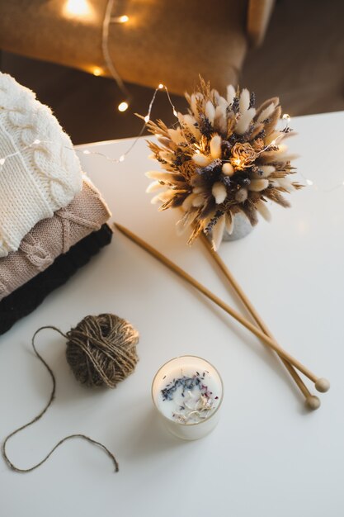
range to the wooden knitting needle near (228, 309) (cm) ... 95.3
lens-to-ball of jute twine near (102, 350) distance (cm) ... 90.0
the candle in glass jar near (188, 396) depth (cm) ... 86.9
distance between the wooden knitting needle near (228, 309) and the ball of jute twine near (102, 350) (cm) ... 15.1
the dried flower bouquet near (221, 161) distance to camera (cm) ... 90.4
